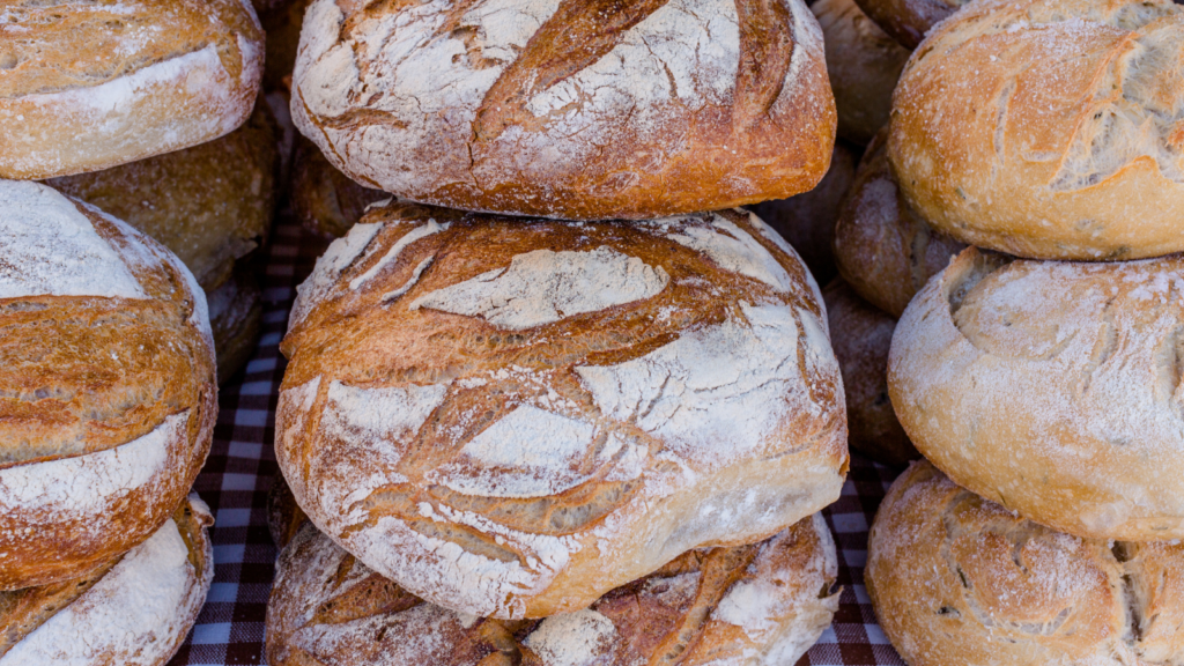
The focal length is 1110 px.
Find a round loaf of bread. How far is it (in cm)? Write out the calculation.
Location: (555, 398)
Endpoints: (276, 417), (840, 384)
Size in pixels = √((840 − 276)² + (417 − 384)²) = 565 px
Actual size ≈ 26.0 cm
Distance from the camera = focal length × actual size / size in pixels = 1110 × 26.0 / 565 = 51.1 cm
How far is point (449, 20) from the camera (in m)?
0.529
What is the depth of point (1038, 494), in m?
0.513
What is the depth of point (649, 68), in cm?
51.1
